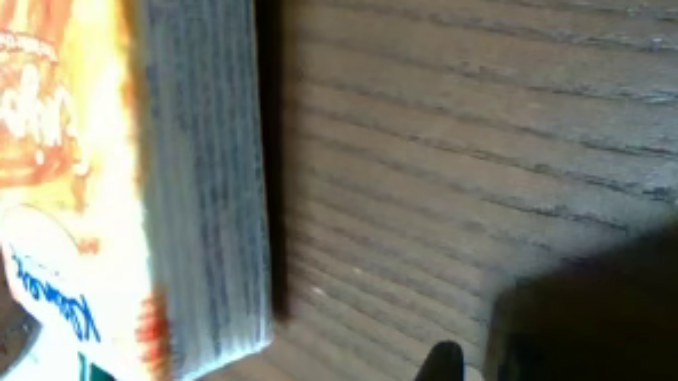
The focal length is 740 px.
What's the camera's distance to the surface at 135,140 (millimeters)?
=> 106
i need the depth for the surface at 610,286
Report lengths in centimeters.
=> 8.3
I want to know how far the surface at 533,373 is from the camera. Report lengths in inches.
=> 3.2
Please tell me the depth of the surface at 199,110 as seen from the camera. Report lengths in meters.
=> 0.112
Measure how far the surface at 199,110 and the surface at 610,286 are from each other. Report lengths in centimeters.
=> 6.3
